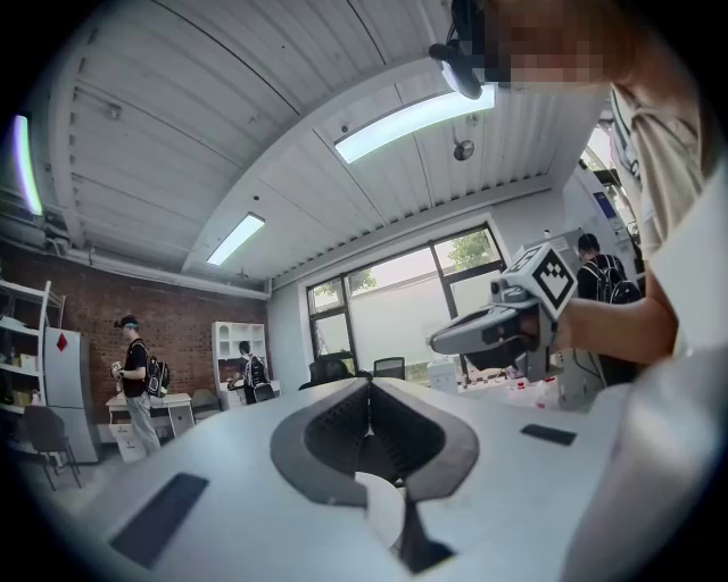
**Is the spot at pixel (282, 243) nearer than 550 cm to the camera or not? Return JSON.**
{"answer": true}

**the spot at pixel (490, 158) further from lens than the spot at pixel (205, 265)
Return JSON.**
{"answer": false}

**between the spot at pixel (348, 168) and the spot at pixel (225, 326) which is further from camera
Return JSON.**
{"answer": "spot at pixel (225, 326)"}

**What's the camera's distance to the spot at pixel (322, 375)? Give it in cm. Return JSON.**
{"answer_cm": 123}

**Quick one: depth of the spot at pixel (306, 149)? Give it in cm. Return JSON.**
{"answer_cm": 121}

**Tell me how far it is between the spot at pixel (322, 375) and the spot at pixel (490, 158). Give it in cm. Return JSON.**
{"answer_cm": 287}

